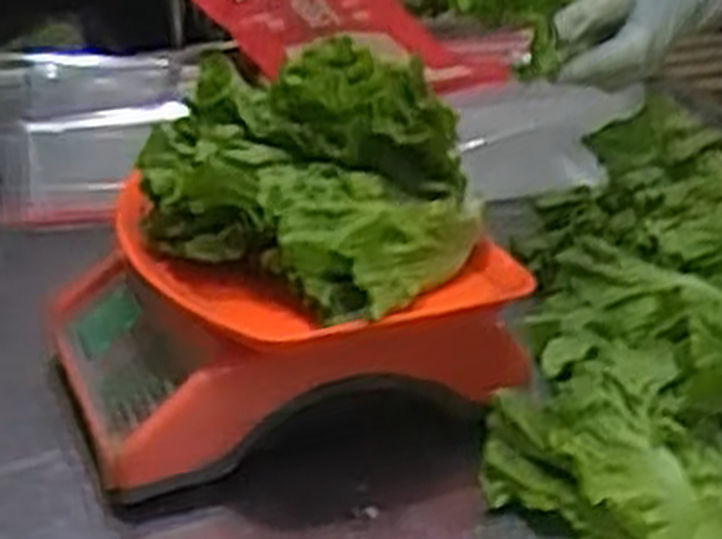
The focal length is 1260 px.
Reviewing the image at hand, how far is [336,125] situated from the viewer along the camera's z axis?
84.2 cm

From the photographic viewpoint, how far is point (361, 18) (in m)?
1.627

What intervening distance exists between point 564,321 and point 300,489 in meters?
0.271

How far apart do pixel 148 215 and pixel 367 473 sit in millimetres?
239

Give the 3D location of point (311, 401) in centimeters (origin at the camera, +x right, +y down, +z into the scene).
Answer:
(-3.2, 8.5, 80.9)

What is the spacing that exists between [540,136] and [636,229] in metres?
0.390

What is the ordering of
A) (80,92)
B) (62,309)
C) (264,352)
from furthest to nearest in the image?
(80,92), (62,309), (264,352)

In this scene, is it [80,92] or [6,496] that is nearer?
[6,496]

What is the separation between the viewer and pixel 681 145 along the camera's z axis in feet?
3.698

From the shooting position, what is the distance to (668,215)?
41.91 inches

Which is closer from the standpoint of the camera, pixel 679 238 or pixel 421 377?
pixel 421 377

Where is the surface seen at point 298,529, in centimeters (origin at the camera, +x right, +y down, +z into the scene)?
(-4.0, 16.6, 79.5)

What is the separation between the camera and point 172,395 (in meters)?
0.769

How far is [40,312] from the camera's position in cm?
98.2

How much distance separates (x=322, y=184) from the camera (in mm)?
822

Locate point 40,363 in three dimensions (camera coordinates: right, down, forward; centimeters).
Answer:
(-24.6, 7.2, 95.8)

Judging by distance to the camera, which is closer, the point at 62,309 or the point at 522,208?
the point at 62,309

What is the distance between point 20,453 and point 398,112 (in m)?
0.362

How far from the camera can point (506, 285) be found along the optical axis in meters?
0.841

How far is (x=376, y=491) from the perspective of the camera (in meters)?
0.812

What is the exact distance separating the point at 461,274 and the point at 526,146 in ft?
2.030

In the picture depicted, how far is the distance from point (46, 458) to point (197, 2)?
3.033 ft

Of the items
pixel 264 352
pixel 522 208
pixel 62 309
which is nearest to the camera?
pixel 264 352
